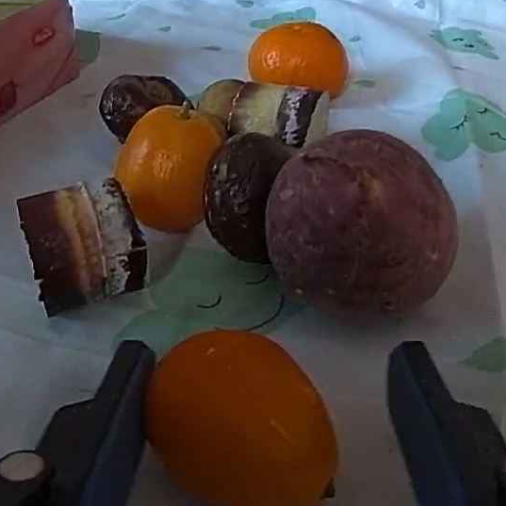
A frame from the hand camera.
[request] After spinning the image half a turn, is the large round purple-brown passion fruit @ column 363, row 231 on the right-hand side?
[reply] no
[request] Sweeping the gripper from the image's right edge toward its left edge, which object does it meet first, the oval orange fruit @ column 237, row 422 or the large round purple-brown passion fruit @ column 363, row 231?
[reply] the large round purple-brown passion fruit
